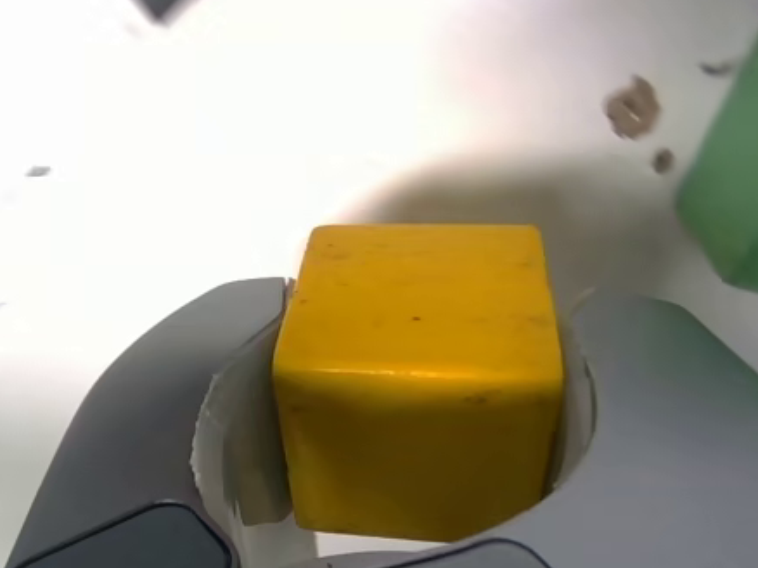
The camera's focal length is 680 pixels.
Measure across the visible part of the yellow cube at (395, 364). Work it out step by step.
Real size: about 5.3 cm
Edges: (395, 225), (395, 537)
Size in pixels = 537 - 225 = 312 px
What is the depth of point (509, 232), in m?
0.11
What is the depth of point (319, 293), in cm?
10.7
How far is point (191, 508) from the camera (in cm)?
7.4
